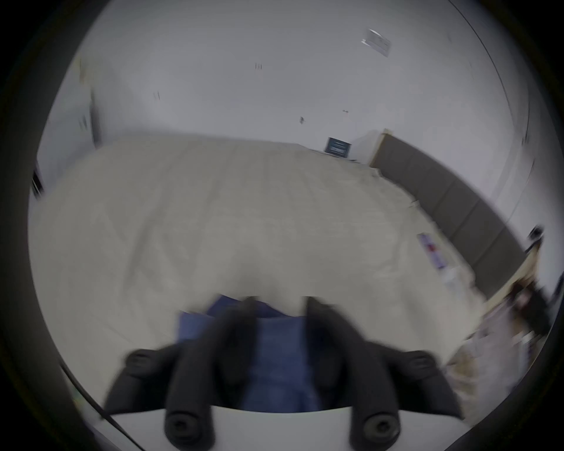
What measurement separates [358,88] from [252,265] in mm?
1229

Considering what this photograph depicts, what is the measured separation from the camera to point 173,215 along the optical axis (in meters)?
0.326

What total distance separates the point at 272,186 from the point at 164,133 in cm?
79.9

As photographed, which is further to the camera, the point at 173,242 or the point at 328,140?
the point at 328,140

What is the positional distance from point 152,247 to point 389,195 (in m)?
1.014

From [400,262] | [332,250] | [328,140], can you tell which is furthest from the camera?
[328,140]

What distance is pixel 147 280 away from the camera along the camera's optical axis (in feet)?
0.694

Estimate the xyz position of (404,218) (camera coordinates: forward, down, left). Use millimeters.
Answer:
(636, -37, -565)

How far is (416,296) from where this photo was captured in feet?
1.100

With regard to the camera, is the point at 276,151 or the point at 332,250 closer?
the point at 332,250

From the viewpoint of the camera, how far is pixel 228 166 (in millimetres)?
553

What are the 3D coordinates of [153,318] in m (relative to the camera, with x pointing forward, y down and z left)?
(0.176, 0.140, 0.196)

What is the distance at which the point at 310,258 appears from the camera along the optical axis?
35.2cm

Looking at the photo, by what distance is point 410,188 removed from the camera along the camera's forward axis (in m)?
0.719

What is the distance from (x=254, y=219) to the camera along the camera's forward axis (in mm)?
391

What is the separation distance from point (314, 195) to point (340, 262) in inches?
10.61

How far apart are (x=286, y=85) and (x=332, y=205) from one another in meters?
0.818

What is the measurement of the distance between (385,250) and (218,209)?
1.579 feet

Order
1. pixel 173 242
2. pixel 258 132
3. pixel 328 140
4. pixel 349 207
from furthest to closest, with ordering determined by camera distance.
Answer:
pixel 328 140 > pixel 258 132 > pixel 349 207 > pixel 173 242

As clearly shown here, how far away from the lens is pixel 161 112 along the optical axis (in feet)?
2.368

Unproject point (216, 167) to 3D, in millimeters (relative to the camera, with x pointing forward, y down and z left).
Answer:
(524, -204, 230)

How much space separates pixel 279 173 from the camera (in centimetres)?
60.6

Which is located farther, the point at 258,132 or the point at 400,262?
the point at 258,132
